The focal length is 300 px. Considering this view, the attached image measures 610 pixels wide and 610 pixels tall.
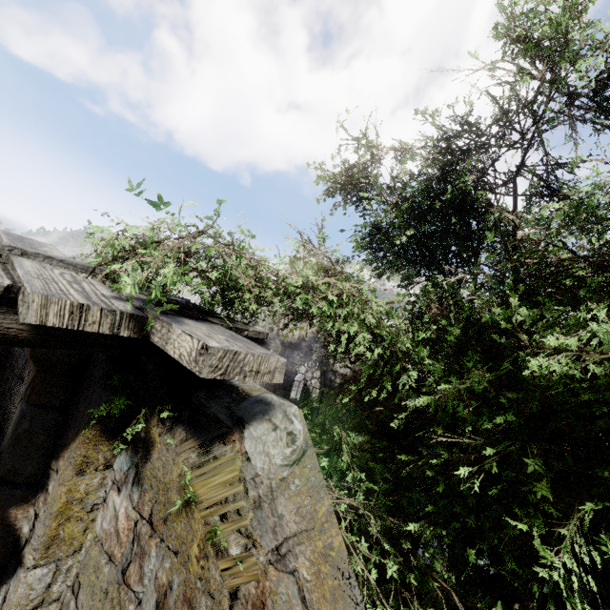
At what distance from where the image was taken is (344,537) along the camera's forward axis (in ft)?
8.91

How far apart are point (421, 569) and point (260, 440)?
217cm

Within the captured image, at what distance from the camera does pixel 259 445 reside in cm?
211

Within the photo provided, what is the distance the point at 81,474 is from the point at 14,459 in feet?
2.43

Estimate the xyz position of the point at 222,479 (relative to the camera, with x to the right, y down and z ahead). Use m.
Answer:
(-0.55, 1.16, 2.02)

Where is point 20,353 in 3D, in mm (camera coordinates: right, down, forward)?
(-5047, 854, 5410)

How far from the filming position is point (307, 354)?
1284 cm

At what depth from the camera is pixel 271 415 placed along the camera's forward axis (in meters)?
2.19

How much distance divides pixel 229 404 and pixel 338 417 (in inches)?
372

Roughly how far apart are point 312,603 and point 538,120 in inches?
205

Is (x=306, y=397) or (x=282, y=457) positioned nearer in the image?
(x=282, y=457)

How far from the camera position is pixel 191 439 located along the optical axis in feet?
7.46

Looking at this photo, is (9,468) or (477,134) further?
(477,134)

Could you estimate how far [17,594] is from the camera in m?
2.36

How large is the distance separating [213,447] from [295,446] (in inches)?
23.4

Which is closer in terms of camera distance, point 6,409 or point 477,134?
point 477,134

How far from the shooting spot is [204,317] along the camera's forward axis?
251 cm

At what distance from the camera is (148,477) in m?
2.50

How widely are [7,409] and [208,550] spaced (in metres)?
5.27

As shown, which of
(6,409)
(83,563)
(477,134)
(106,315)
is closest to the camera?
(106,315)

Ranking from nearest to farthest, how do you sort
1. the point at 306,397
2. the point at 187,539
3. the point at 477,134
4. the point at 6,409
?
the point at 187,539
the point at 477,134
the point at 6,409
the point at 306,397

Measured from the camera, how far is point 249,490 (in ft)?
6.24

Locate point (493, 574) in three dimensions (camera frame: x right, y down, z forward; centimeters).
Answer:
(252, 361, 409)
